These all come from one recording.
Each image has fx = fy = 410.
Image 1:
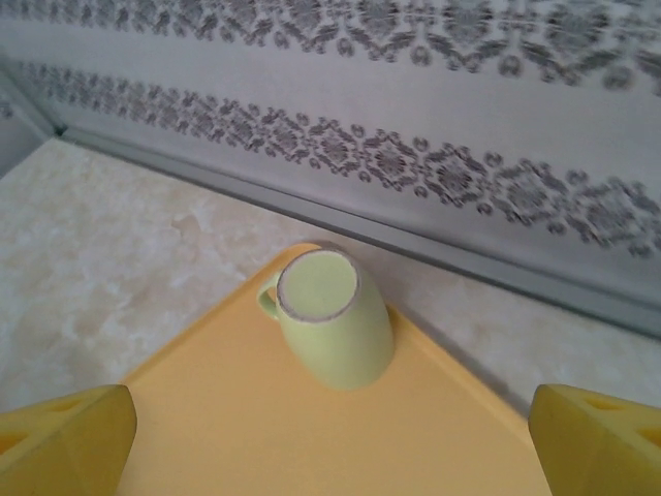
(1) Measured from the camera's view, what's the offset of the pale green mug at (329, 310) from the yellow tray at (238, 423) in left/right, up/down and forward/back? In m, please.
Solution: Right: 0.074 m / up: 0.102 m / back: 0.073 m.
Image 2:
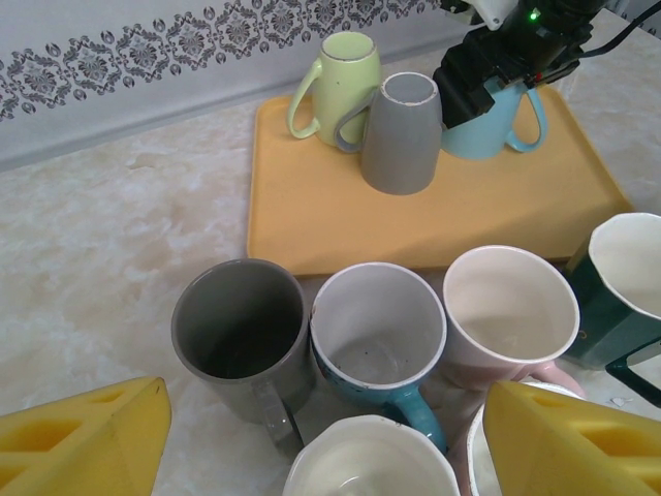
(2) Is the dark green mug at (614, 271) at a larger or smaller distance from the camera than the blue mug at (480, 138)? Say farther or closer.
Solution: Closer.
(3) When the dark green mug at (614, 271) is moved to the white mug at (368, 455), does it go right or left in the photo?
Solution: Left.
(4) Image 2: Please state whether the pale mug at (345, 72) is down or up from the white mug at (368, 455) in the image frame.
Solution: Up.
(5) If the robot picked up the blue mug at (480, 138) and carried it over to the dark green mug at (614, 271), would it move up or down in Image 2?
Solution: Down.
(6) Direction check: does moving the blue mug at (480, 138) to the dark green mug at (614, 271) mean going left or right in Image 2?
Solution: Right.
